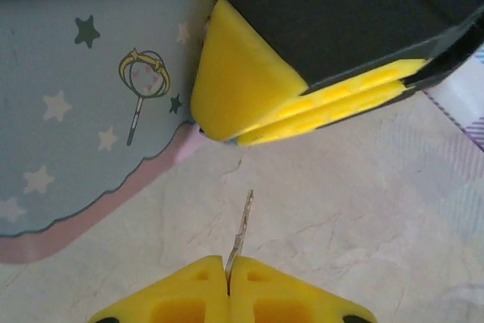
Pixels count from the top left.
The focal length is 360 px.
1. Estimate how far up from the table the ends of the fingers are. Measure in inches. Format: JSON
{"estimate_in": 3}
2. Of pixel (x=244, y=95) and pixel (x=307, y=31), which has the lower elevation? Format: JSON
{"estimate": "pixel (x=244, y=95)"}
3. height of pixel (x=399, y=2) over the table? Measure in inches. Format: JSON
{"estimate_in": 6}
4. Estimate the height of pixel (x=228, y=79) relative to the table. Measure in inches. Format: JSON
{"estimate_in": 4}
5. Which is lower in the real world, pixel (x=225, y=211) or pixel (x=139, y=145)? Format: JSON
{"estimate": "pixel (x=225, y=211)"}
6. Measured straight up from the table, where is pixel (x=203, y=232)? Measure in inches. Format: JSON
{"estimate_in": 0}
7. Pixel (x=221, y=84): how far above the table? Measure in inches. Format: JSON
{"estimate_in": 4}
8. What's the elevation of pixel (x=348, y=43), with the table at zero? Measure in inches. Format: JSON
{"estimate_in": 5}
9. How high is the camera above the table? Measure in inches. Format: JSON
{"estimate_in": 6}
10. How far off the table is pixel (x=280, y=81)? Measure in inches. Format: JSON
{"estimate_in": 5}
